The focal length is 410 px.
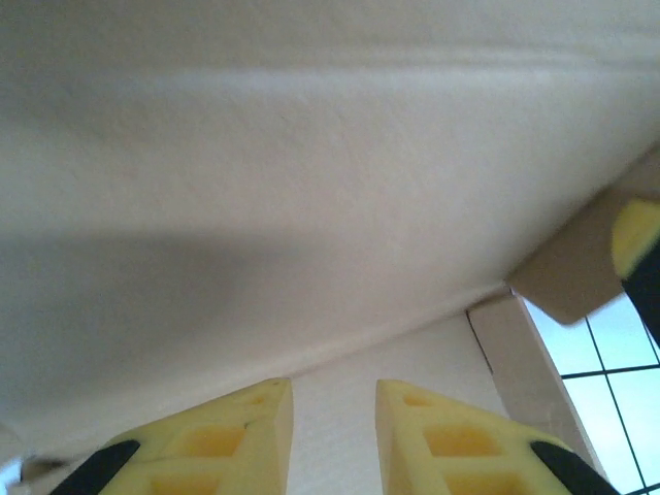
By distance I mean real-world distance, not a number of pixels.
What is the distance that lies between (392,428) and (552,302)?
8.07 inches

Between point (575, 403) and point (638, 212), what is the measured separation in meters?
0.254

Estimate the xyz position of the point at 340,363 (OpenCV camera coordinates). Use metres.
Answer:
(0.009, 0.078, 0.279)

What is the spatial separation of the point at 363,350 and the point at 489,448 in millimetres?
226

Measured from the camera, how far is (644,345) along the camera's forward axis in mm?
436

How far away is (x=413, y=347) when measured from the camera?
12.17 inches

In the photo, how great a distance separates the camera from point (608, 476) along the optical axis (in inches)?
13.54

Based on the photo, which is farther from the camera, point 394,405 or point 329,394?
point 329,394

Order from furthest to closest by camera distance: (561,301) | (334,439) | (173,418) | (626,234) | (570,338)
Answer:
1. (570,338)
2. (334,439)
3. (561,301)
4. (626,234)
5. (173,418)

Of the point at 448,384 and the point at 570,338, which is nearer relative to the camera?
the point at 448,384

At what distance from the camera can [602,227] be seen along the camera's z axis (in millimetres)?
203

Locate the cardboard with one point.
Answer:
(310, 206)

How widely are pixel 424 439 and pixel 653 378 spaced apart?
49.3 centimetres

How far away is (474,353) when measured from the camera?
332 mm

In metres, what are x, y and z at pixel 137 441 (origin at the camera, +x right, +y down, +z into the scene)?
(-0.030, 0.030, 0.064)

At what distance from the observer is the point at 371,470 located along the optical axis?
260 millimetres

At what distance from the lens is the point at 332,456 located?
253 mm

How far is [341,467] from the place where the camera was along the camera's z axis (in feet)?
0.828
